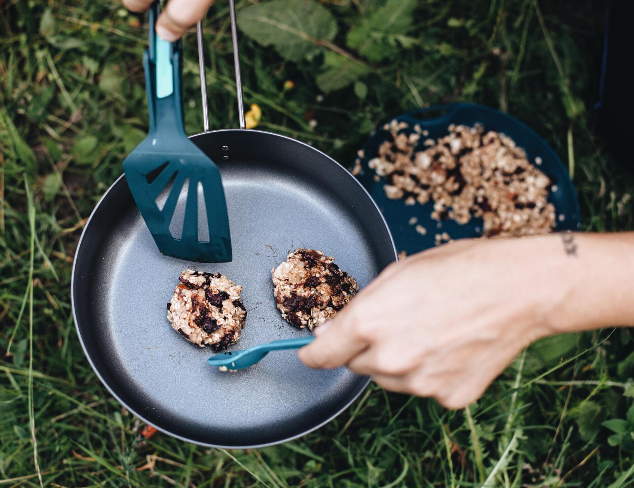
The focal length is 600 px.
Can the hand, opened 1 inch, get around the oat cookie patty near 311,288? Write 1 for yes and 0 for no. 0
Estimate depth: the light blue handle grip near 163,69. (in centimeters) It's 33.6 centimeters away.
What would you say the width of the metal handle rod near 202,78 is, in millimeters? Looks like 3 millimeters.
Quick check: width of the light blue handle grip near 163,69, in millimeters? Around 9 millimeters across.
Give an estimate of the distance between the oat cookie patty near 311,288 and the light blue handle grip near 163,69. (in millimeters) The distance is about 162 millimeters.
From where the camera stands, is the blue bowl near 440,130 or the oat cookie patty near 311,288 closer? The oat cookie patty is closest.
